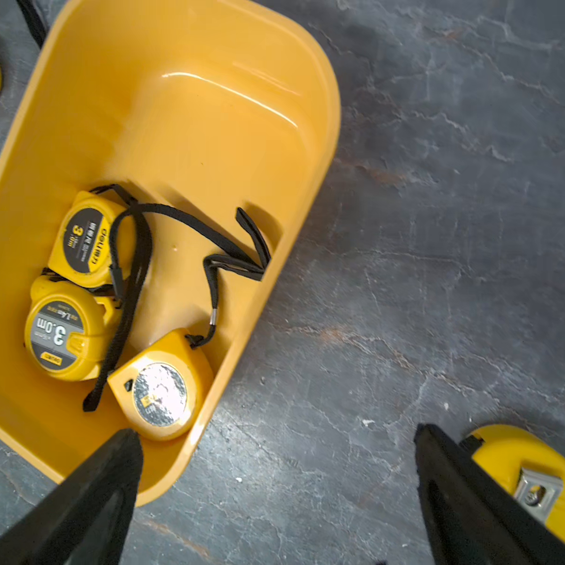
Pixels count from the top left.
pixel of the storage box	[171, 123]
